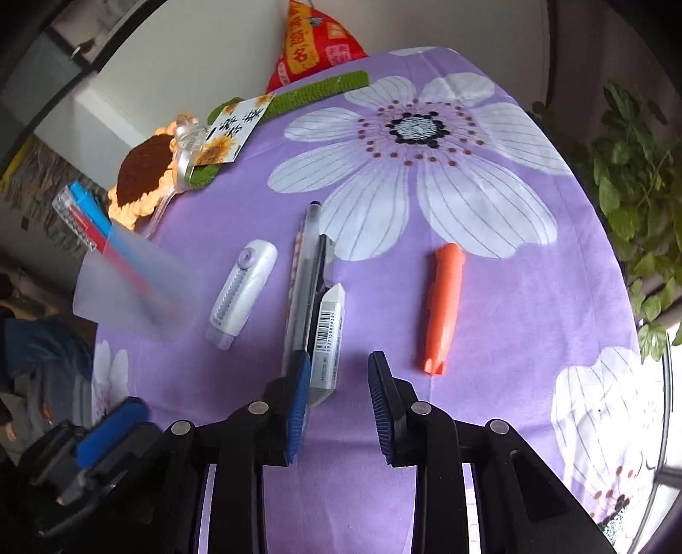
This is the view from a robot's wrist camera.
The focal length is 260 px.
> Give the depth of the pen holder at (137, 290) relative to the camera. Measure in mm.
about 138 millimetres
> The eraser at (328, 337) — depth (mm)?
about 131 millimetres
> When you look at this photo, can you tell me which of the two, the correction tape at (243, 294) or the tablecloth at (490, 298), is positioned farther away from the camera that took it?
the correction tape
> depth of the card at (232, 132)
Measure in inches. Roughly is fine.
about 9 inches
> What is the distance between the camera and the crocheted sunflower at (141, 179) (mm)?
about 249 millimetres
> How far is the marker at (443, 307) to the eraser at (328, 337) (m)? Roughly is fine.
about 0.06 metres
